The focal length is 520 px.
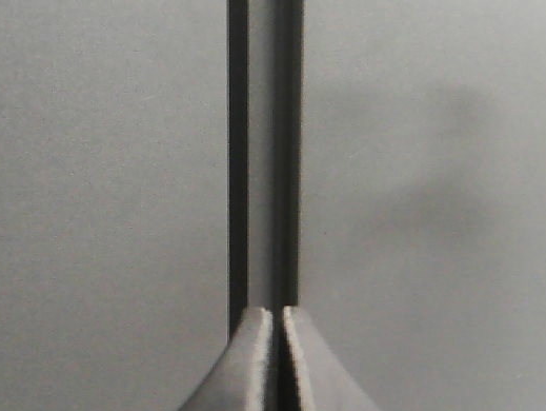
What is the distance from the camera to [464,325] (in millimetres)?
546

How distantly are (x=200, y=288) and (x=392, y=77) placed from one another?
23.4 cm

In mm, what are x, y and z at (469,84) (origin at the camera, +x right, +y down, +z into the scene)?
(185, -113, 489)

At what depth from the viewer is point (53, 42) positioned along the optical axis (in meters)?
0.28

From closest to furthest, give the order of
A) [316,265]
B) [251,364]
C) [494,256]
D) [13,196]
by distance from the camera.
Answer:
[251,364]
[13,196]
[316,265]
[494,256]

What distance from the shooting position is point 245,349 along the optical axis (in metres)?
0.09

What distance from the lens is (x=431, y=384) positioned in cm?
52.9

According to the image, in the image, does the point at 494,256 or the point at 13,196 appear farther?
the point at 494,256

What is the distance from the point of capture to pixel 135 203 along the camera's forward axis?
32.3cm

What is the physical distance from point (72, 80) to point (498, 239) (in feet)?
1.48

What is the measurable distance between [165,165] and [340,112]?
0.15 meters

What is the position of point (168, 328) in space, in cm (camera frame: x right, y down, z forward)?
(-7.1, 8.3, 35.4)

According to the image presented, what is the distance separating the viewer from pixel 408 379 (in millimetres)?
508

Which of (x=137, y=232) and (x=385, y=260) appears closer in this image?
(x=137, y=232)

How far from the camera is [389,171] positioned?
0.45 metres

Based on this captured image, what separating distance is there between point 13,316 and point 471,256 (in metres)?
0.42

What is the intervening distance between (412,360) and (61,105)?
1.289ft

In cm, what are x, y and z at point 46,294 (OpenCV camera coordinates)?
(-12.9, 5.1, 30.0)

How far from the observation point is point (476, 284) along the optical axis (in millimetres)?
545

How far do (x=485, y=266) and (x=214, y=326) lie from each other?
12.49 inches

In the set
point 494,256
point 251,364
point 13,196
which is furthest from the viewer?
point 494,256

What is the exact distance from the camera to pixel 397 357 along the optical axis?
0.49 meters
